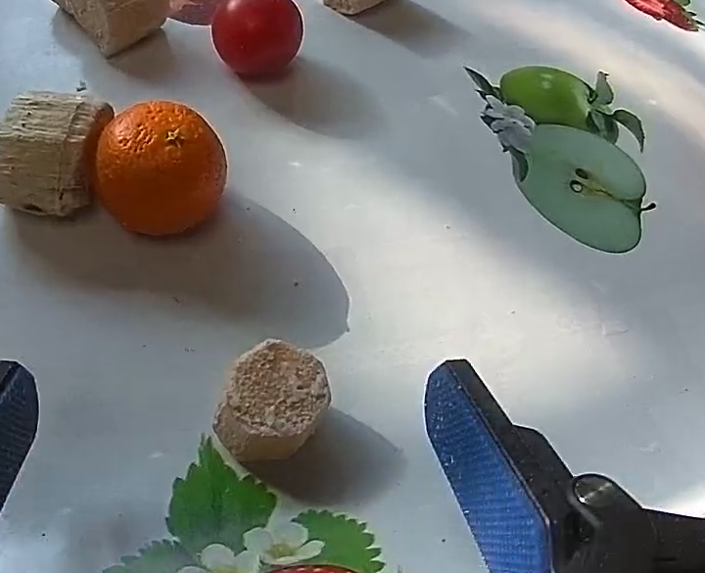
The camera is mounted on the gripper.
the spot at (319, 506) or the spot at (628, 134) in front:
The spot at (319, 506).
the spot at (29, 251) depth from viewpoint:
15 centimeters.
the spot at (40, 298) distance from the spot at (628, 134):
22 centimeters.
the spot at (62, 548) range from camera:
12 centimeters.
